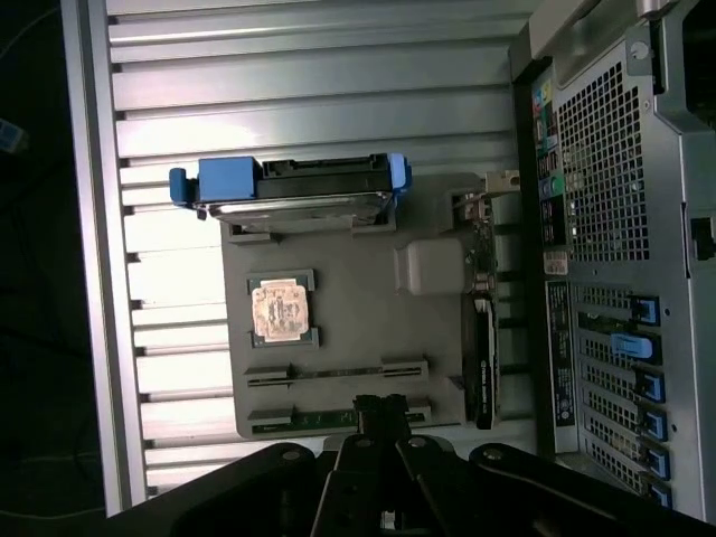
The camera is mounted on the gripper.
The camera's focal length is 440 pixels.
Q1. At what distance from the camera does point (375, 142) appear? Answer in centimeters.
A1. 37 cm

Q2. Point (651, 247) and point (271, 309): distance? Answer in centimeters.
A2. 26 cm

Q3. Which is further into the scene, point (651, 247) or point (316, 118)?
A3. point (316, 118)

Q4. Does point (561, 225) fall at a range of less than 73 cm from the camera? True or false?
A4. true

